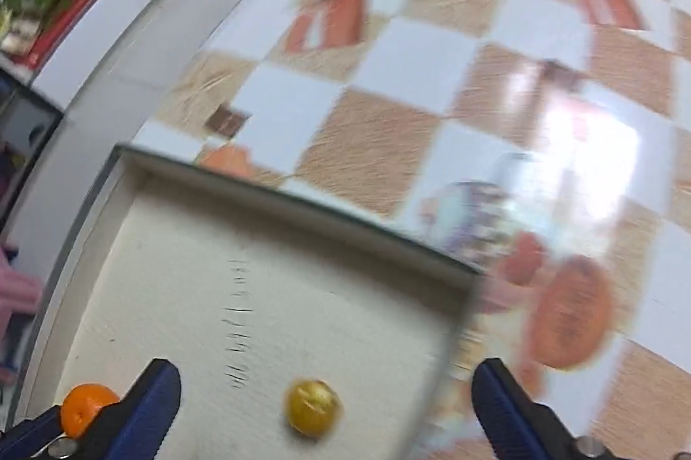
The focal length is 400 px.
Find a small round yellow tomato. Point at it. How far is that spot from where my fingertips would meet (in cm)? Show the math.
Where the fingertips would meet: at (328, 366), depth ≈ 12.9 cm
Small round yellow tomato: at (310, 404), depth ≈ 15.2 cm
Forward = object depth - fingertip depth = 15.2 - 12.9 = 2.3 cm
Right of the fingertips ≈ -0.7 cm
Down from the fingertips ≈ 2.2 cm
Straight-line distance = sqrt(forward^2 + right^2 + down^2) = sqrt(2.3^2 + (-0.7)^2 + 2.2^2) = 3.3 cm
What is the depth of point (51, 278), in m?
0.197
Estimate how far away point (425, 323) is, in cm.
16.9
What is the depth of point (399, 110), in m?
0.206
